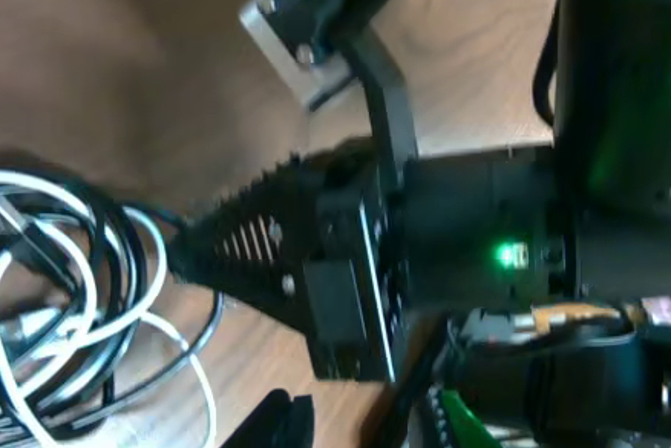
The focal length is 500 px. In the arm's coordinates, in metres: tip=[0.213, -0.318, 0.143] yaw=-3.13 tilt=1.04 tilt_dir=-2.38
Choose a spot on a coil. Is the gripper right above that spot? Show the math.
Coil: pixel (23, 303)
Going straight down, the gripper lands at: (63, 370)
Offset right in the picture ~ -0.011 m
Offset up in the picture ~ 0.024 m
Picture right, in the arm's axes = (cos(yaw), sin(yaw)) = (cos(-3.13), sin(-3.13)) = (-1.000, -0.012)
Picture up, in the arm's axes = (-sin(yaw), cos(yaw)) = (0.012, -1.000)
Move = offset right * picture right + offset up * picture up = -0.011 * (-1.000, -0.012) + 0.024 * (0.012, -1.000) = (0.011, -0.024) m
Target = tip + move = (0.213, -0.318) + (0.011, -0.024) = (0.224, -0.342) m
Length of the move = sqrt(0.011**2 + (-0.024)**2) = 0.026 m
Lined up (within 0.02 m)? 0.026 >= 0.02, so no
